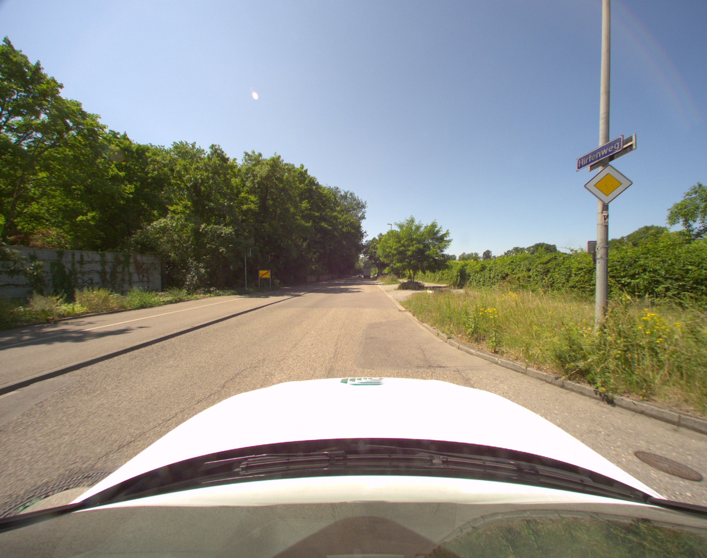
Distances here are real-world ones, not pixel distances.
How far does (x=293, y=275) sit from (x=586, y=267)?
30.1m

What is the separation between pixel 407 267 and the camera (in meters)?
22.7

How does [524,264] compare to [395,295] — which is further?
[395,295]

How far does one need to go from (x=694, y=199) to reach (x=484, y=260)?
10432 mm

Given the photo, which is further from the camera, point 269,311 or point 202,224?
point 202,224

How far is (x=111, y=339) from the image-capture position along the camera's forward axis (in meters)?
5.65

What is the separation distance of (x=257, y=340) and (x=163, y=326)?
3160mm

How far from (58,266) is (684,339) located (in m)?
21.1

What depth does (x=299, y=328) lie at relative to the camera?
7282mm

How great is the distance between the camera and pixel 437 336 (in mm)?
6342

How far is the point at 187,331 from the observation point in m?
6.82

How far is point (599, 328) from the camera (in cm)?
361

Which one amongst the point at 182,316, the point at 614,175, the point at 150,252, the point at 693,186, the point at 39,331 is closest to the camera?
the point at 614,175

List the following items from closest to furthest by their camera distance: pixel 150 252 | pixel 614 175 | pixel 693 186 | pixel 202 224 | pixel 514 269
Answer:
pixel 614 175
pixel 693 186
pixel 514 269
pixel 150 252
pixel 202 224

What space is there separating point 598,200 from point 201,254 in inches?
875

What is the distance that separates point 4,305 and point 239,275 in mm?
17060

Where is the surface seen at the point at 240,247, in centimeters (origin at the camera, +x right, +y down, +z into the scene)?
(-796, -196, 1779)

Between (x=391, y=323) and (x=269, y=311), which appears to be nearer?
(x=391, y=323)

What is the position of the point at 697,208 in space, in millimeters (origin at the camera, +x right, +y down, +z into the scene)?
(13787, -2796, 10775)

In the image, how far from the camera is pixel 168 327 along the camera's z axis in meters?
7.06

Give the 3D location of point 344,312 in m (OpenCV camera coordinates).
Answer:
(-0.54, 1.37, 10.48)

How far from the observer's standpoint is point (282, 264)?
2731 cm

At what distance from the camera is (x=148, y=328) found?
6781 mm
